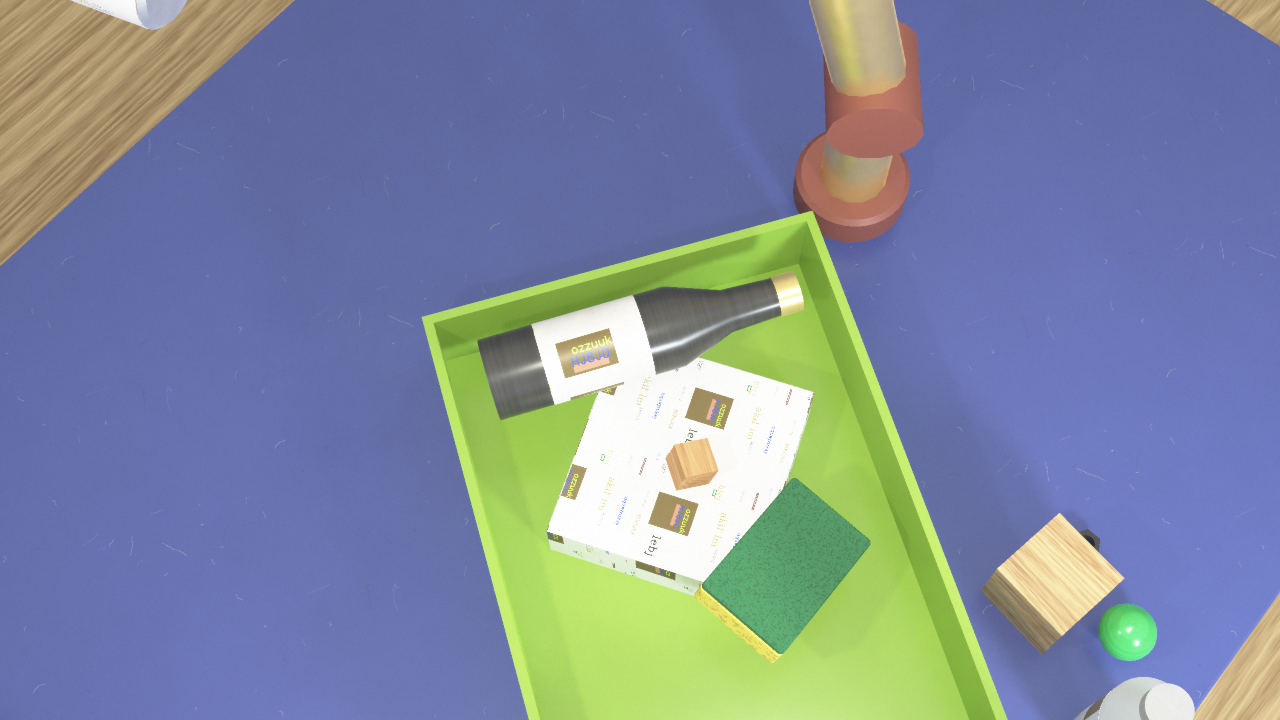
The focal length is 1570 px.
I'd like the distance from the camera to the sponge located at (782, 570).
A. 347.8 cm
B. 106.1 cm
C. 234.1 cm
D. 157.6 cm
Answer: B
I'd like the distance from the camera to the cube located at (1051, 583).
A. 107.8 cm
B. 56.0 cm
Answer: A
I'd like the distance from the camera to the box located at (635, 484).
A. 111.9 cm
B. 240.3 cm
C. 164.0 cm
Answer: A
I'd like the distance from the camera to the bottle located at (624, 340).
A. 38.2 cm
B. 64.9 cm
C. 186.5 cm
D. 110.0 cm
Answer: D
